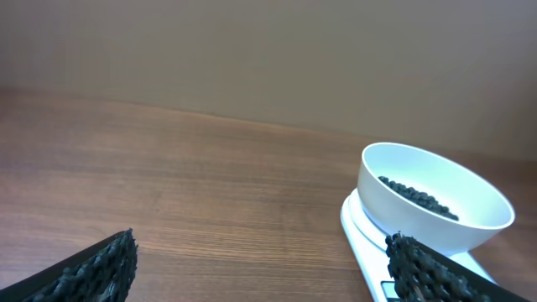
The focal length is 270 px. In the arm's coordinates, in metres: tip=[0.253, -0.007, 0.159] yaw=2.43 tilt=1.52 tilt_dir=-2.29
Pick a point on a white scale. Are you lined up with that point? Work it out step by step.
White scale: at (366, 237)
Going straight down, the gripper lands: below the image
Offset right in the image ≈ 0.143 m
Offset up in the image ≈ 0.165 m
Image right, in the arm's axes = (cos(yaw), sin(yaw)) = (cos(2.43), sin(2.43)) = (-0.757, 0.653)
Image up, in the arm's axes = (-sin(yaw), cos(yaw)) = (-0.653, -0.757)
Move = offset right * image right + offset up * image up = 0.143 * (-0.757, 0.653) + 0.165 * (-0.653, -0.757) = (-0.216, -0.032) m
Target = tip + move = (0.253, -0.007) + (-0.216, -0.032) = (0.037, -0.039) m
Distance to move = sqrt((-0.216)^2 + (-0.032)^2) = 0.218 m
Lined up (within 0.02 m)? 0.218 >= 0.02, so no
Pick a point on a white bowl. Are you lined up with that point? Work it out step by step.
White bowl: at (413, 167)
Going straight down, the gripper lands: below the image
Offset right in the image ≈ 0.230 m
Offset up in the image ≈ 0.269 m
Image right, in the arm's axes = (cos(yaw), sin(yaw)) = (cos(2.43), sin(2.43)) = (-0.757, 0.653)
Image up, in the arm's axes = (-sin(yaw), cos(yaw)) = (-0.653, -0.757)
Move = offset right * image right + offset up * image up = 0.230 * (-0.757, 0.653) + 0.269 * (-0.653, -0.757) = (-0.350, -0.053) m
Target = tip + move = (0.253, -0.007) + (-0.350, -0.053) = (-0.097, -0.060) m
Distance to move = sqrt((-0.350)^2 + (-0.053)^2) = 0.354 m
Lined up (within 0.02 m)? 0.354 >= 0.02, so no
